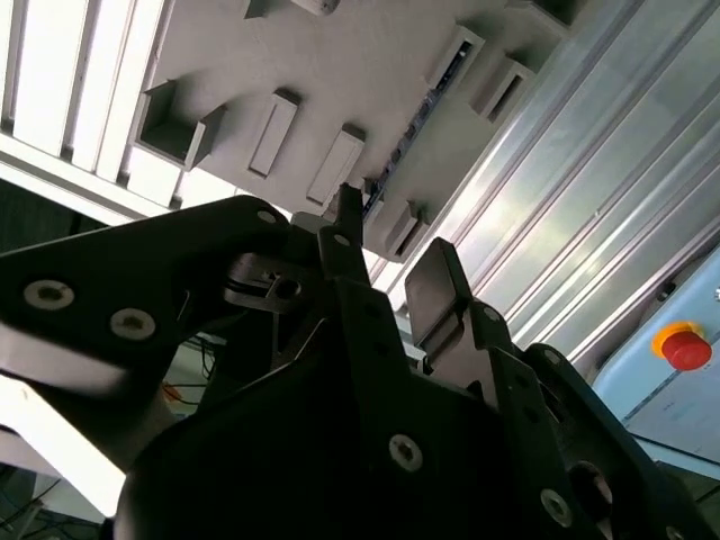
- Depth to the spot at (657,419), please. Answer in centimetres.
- 38.7 cm
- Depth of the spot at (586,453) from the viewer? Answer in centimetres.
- 9.9 cm
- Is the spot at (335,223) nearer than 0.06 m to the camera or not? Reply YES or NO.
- NO
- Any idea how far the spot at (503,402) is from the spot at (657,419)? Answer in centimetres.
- 39.6 cm
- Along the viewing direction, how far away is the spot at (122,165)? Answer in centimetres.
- 31.8 cm
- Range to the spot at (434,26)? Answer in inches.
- 10.2 in
